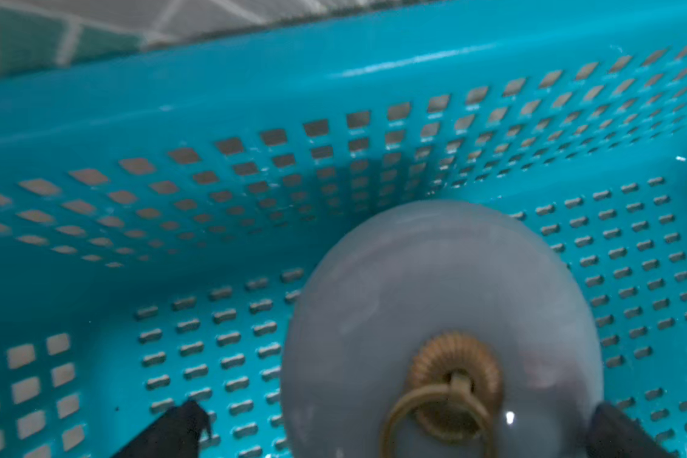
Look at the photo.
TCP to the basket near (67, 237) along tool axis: 37 mm
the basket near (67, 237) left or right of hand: Left
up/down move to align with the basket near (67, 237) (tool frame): 25 mm up
